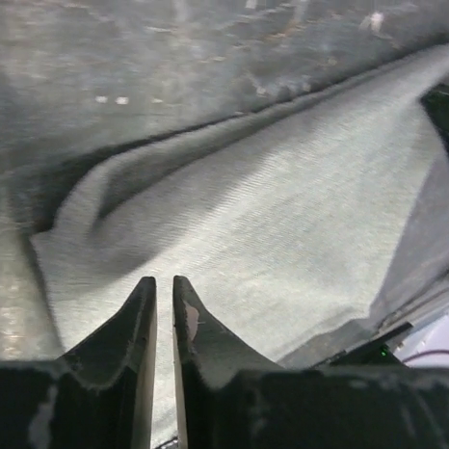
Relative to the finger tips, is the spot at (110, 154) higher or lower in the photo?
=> Higher.
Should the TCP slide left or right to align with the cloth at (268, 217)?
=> Right.
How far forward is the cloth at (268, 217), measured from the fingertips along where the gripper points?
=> Approx. 2.5 inches.
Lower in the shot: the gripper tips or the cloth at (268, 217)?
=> The gripper tips.
